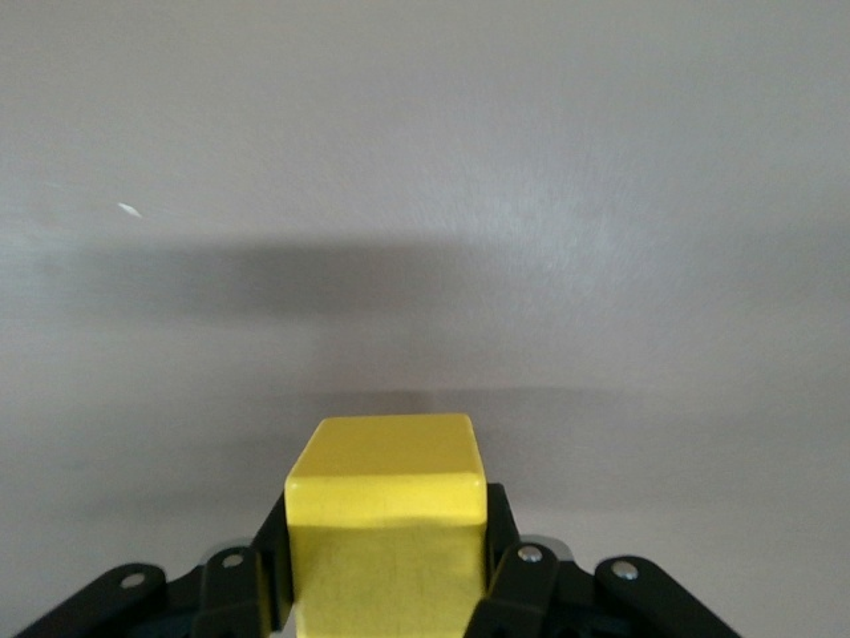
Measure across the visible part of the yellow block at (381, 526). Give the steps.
Actual span ~ 5.0 cm
Edge pixels: (288, 526), (485, 526)
Span in the image = 485 - 288 = 197 px
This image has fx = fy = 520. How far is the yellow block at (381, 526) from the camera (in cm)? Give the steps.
Depth = focal length * actual span / span in the image = 520 * 5.0 / 197 = 13.2 cm
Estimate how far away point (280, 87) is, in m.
0.195
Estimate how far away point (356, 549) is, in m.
0.128
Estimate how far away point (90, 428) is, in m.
0.211
